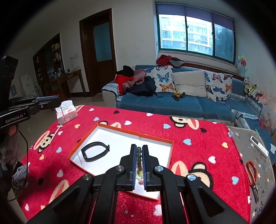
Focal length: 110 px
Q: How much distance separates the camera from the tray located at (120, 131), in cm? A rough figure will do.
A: 37 centimetres
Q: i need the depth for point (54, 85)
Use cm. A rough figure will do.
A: 167 centimetres
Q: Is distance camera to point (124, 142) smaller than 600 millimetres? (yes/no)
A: yes
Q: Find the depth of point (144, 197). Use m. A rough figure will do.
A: 0.20 metres
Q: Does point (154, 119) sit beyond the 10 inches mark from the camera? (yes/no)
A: yes
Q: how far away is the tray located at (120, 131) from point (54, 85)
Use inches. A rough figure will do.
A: 91 inches
